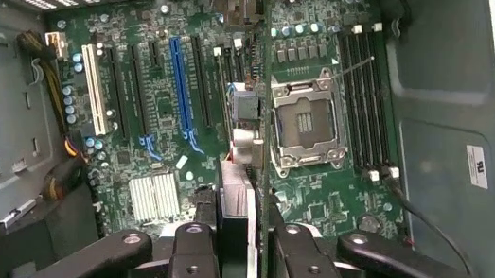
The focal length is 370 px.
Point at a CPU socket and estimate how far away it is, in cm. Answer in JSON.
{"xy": [308, 129], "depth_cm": 36.8}
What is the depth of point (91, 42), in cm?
35.8
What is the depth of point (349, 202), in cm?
37.4
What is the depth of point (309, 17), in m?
0.365
